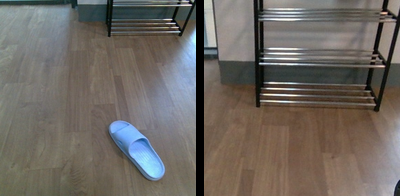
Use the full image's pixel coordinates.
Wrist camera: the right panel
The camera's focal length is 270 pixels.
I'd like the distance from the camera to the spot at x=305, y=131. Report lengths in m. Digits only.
1.02

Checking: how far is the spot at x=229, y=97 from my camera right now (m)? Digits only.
1.20

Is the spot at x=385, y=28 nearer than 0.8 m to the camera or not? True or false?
false

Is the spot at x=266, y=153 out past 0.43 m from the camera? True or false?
true

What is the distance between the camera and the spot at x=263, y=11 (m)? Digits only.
1.15

